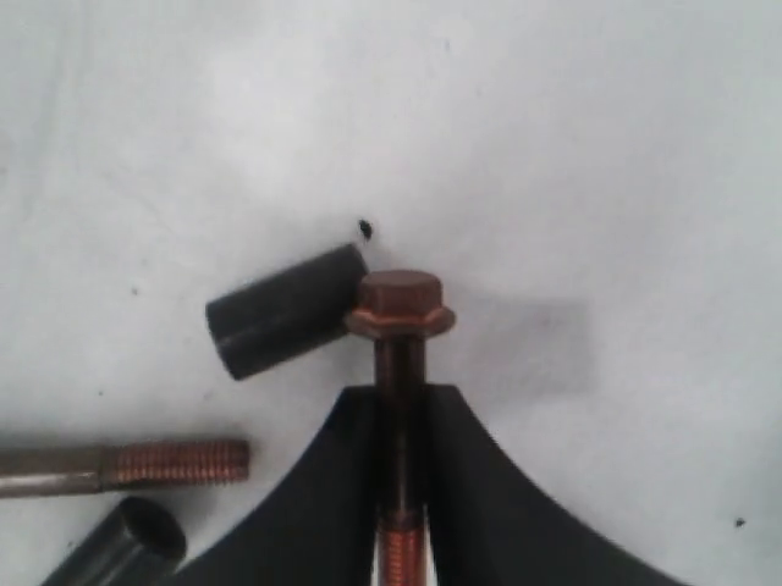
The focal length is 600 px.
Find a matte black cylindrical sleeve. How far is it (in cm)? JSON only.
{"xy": [286, 314], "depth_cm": 12.2}
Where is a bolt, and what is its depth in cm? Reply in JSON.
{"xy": [61, 470], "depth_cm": 12.5}
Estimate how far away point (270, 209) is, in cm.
13.5
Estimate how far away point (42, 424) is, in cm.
13.0
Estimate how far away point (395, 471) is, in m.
0.105
